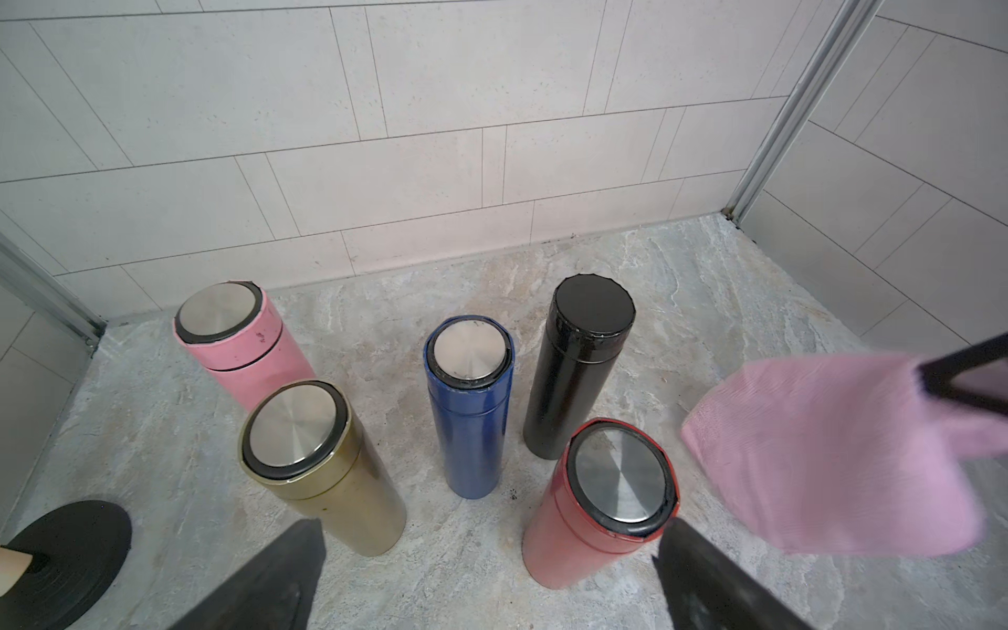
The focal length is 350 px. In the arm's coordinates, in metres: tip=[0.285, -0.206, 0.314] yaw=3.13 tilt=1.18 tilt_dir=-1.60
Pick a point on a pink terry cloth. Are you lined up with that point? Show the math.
Pink terry cloth: at (827, 449)
Spot straight below the gripper: (476, 618)
Error right in the picture: about 0.297 m
Error up in the picture: about 0.099 m
Picture right, in the arm's axes = (cos(yaw), sin(yaw)) = (cos(3.13), sin(3.13)) = (-1.000, 0.012)
Picture up, in the arm's axes = (-sin(yaw), cos(yaw)) = (-0.012, -1.000)
Move = error right * picture right + error up * picture up = 0.297 * (-1.000, 0.012) + 0.099 * (-0.012, -1.000) = (-0.298, -0.095) m
Goal = tip + move = (0.285, -0.206) + (-0.298, -0.095) = (-0.013, -0.301) m
Distance to move = sqrt((-0.298)^2 + (-0.095)^2) = 0.313 m
Lined up (within 0.02 m)? 0.313 >= 0.02, so no
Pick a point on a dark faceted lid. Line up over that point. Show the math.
Dark faceted lid: at (593, 311)
Spot straight below the gripper: (476, 618)
Error right in the picture: about 0.081 m
Error up in the picture: about 0.159 m
Picture right, in the arm's axes = (cos(yaw), sin(yaw)) = (cos(3.13), sin(3.13)) = (-1.000, 0.012)
Picture up, in the arm's axes = (-sin(yaw), cos(yaw)) = (-0.012, -1.000)
Move = error right * picture right + error up * picture up = 0.081 * (-1.000, 0.012) + 0.159 * (-0.012, -1.000) = (-0.083, -0.158) m
Goal = tip + move = (0.285, -0.206) + (-0.083, -0.158) = (0.202, -0.364) m
Distance to move = sqrt((-0.083)^2 + (-0.158)^2) = 0.178 m
Lined up already (within 0.02 m)? 0.178 >= 0.02, so no
